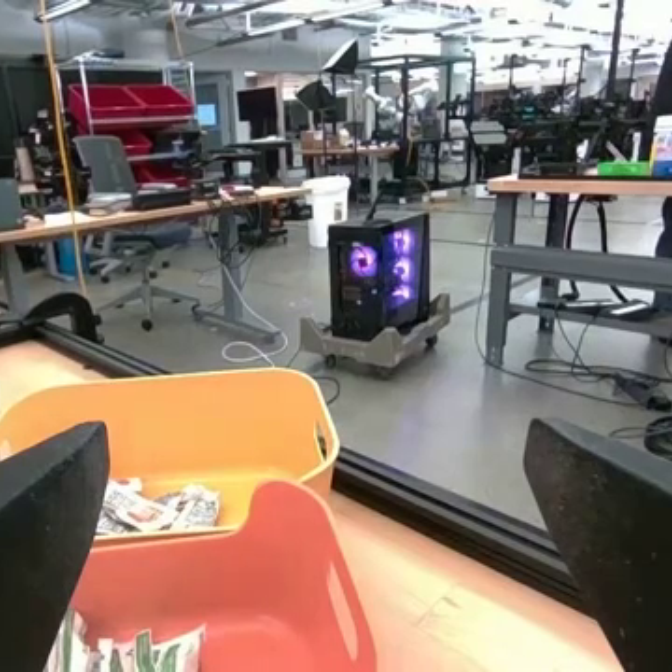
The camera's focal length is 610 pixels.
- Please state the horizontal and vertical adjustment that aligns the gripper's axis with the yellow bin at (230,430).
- 1.1 in left, then 6.4 in down
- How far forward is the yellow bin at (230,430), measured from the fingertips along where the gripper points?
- 11.7 in
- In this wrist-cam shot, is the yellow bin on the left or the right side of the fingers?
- Left
